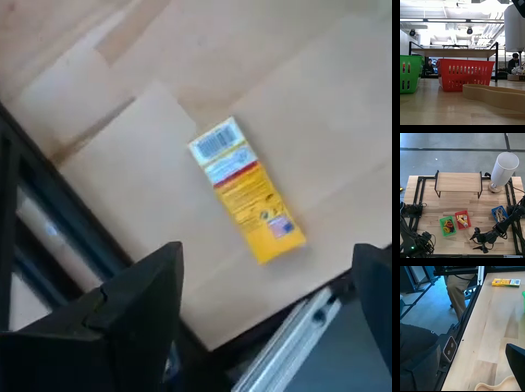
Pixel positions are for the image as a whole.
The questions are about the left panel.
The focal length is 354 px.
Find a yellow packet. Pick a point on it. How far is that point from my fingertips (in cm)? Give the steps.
Where the fingertips would meet: at (265, 260), depth ≈ 11.0 cm
Yellow packet: at (244, 204), depth ≈ 23.3 cm
Ahead = object depth - fingertip depth = 23.3 - 11.0 = 12.3 cm
Right of the fingertips ≈ -0.3 cm
Down from the fingertips ≈ -1.5 cm
Total distance = √(ahead² + right² + down²) = √(12.3² + (-0.3)² + (-1.5)²) = 12.4 cm
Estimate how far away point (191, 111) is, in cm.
23.6
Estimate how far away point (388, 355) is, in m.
0.084
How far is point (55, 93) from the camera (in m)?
0.246
